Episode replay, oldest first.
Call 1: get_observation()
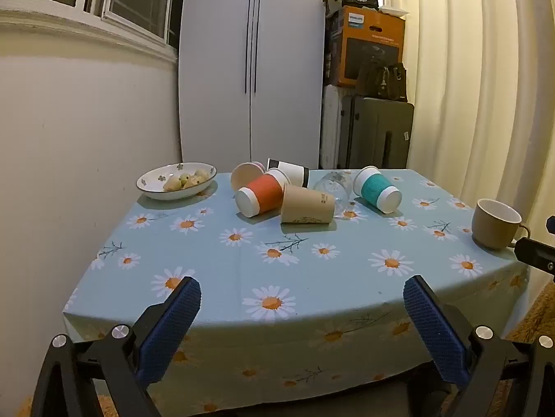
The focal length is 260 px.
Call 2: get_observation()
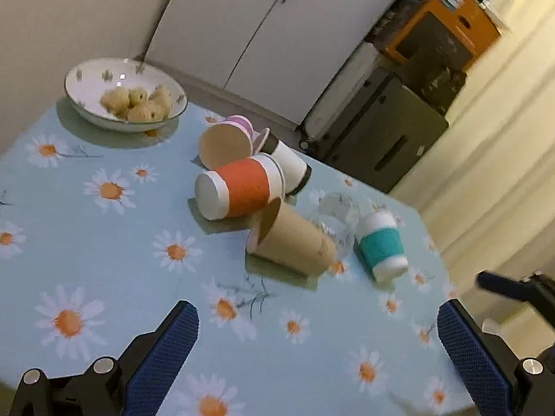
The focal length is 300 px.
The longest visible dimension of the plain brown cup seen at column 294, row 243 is 99mm.
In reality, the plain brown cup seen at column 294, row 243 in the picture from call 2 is 61mm wide.
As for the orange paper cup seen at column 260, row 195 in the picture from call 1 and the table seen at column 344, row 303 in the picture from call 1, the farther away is the orange paper cup.
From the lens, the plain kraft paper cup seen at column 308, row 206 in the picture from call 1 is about 424mm away.
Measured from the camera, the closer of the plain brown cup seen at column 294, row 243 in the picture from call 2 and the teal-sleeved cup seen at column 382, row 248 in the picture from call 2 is the plain brown cup.
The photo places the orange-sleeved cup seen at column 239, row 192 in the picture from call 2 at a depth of 322mm.
